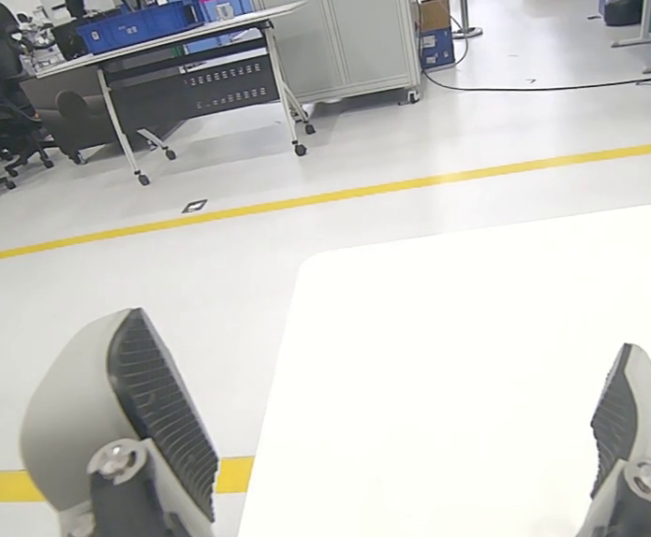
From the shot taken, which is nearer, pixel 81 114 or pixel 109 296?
pixel 109 296

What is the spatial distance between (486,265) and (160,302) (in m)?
1.664

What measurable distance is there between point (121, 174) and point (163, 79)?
0.784 metres

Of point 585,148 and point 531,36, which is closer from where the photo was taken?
point 585,148

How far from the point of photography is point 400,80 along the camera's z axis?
301.0cm

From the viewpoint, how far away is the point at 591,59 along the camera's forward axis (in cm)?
284.4

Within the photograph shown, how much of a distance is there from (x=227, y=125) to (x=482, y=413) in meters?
3.621

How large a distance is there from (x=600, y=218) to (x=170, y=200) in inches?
101.33

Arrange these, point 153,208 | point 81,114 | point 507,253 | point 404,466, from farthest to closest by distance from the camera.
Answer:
point 81,114, point 153,208, point 507,253, point 404,466

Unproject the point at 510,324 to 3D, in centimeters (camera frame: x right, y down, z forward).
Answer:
(15.8, 4.7, 36.6)

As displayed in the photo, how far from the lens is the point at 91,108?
3.249 m

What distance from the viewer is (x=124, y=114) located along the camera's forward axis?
3.038 metres

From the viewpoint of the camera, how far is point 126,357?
10.1 centimetres

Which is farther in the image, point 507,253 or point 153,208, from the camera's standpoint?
point 153,208

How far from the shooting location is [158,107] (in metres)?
2.971

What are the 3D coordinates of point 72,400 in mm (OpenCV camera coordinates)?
(-49, 26, 92)

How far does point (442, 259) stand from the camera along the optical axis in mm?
467

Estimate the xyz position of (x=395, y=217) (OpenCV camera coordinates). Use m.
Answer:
(0.299, -0.216, 1.924)

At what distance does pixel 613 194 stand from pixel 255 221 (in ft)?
5.080

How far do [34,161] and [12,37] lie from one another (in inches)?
39.75

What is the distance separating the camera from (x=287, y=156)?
9.254 ft

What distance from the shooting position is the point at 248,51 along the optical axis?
110.19 inches

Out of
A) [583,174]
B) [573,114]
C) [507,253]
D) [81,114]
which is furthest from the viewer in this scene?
[81,114]
